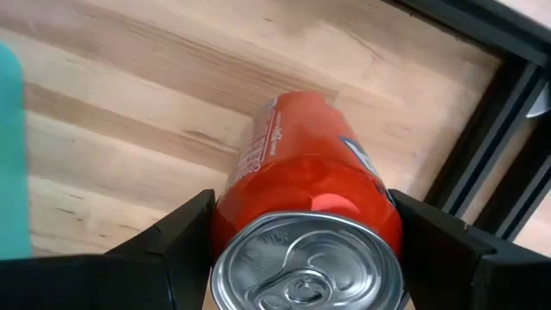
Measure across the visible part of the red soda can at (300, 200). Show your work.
True size ≈ 5.1 cm
Endpoints: (219, 200), (391, 200)
Size in the image = 391 − 219 = 172 px
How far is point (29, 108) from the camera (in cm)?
16.8
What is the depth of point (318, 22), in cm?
17.3
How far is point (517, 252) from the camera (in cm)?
6.1
